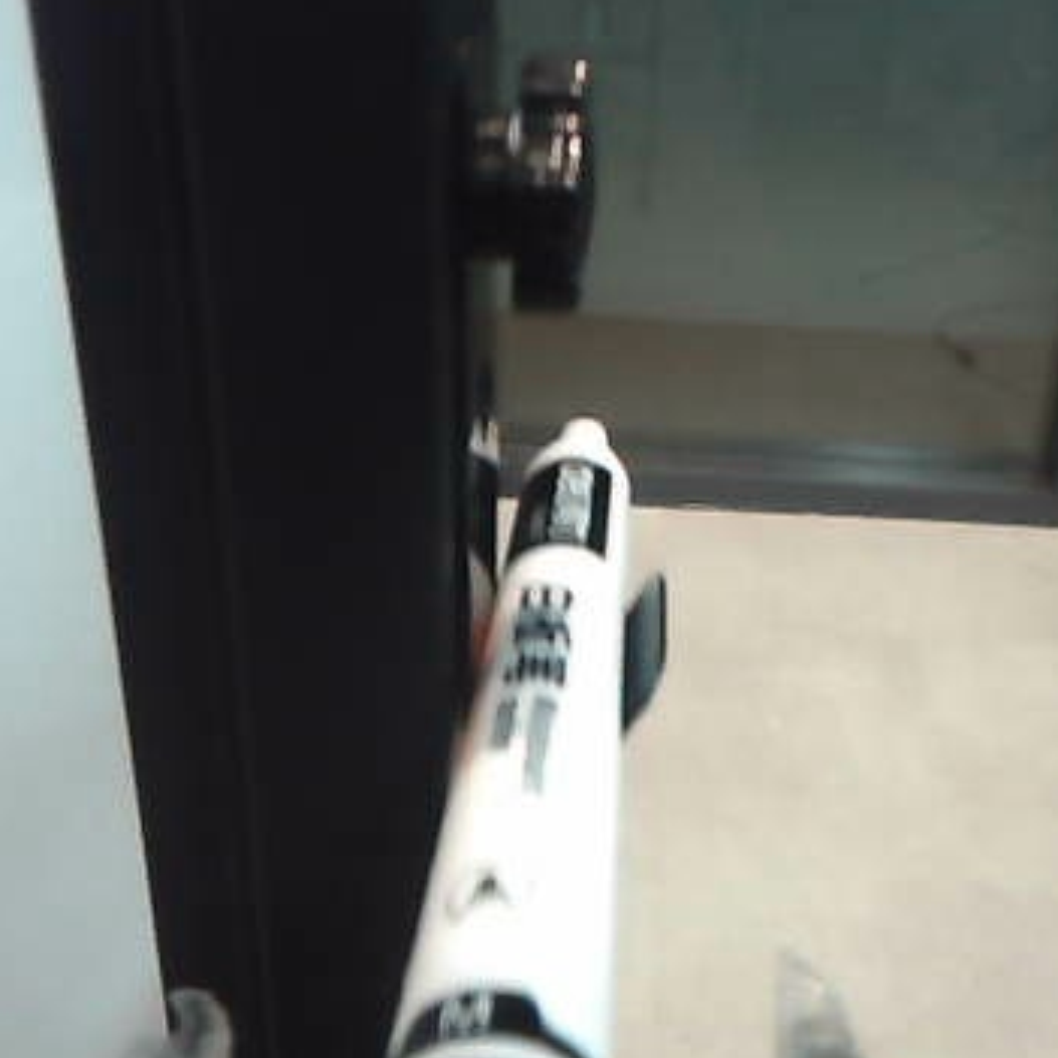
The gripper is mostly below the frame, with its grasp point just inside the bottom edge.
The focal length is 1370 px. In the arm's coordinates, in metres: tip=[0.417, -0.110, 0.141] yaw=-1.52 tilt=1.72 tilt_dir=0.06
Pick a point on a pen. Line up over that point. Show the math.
Pen: at (522, 851)
Where the gripper would land: (507, 1047)
Offset right in the picture ≈ 0.000 m
Offset up in the picture ≈ 0.013 m
Picture right, in the arm's axes = (cos(yaw), sin(yaw)) = (cos(-1.52), sin(-1.52)) = (0.051, -0.999)
Picture up, in the arm's axes = (-sin(yaw), cos(yaw)) = (0.999, 0.051)
Move = offset right × picture right + offset up × picture up = 0.000 × (0.051, -0.999) + 0.013 × (0.999, 0.051) = (0.013, 0.001) m
Goal = tip + move = (0.417, -0.110) + (0.013, 0.001) = (0.430, -0.109) m
Distance to move = √(0.013² + 0.001²) = 0.013 m
Lined up before the move (within 0.02 m)? 0.013 < 0.02, so yes
